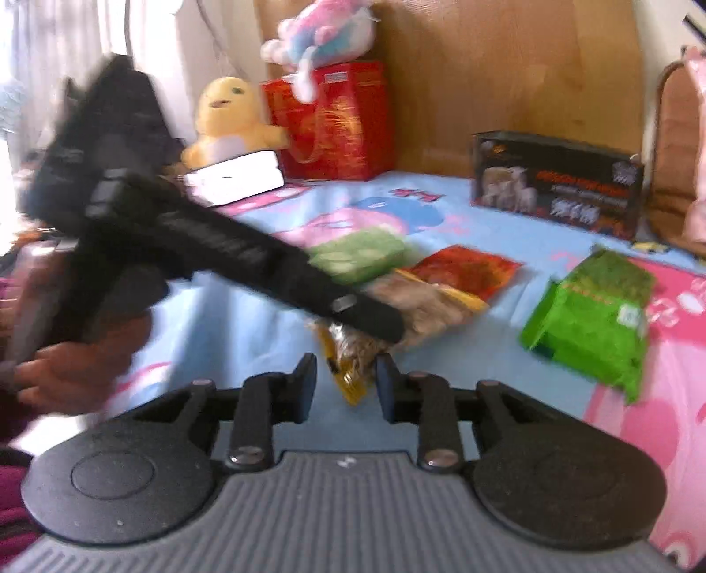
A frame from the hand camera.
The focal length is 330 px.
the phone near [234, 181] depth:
50.1 cm.
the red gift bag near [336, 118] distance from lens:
46.2 cm.
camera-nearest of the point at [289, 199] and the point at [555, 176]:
The point at [555, 176].
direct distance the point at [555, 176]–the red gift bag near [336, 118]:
33.4 cm.
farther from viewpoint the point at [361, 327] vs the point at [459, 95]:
The point at [459, 95].
